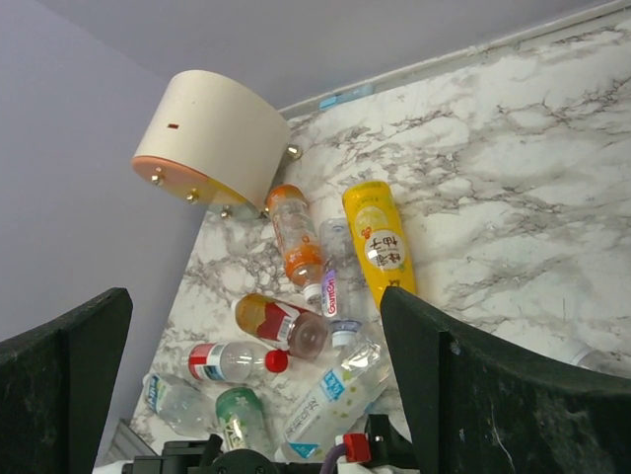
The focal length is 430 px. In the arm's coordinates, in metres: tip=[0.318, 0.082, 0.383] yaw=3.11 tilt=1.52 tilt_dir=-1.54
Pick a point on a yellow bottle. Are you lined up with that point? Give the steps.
Yellow bottle: pixel (373, 216)
Where the gripper would land if it went straight down: (572, 433)
Offset right in the image ≈ -0.112 m
Offset up in the image ≈ 0.263 m
Image right, in the arm's axes = (cos(yaw), sin(yaw)) = (cos(3.11), sin(3.11)) = (-1.000, 0.032)
Image up, in the arm's axes = (-sin(yaw), cos(yaw)) = (-0.032, -1.000)
Move = offset right · image right + offset up · image up = -0.112 · (-1.000, 0.032) + 0.263 · (-0.032, -1.000) = (0.104, -0.267) m
New position = tip + move = (0.318, 0.082) + (0.104, -0.267) = (0.422, -0.185) m
Distance to move = √(0.104² + (-0.267)²) = 0.287 m
Lined up (within 0.02 m)? 0.287 ≥ 0.02, so no
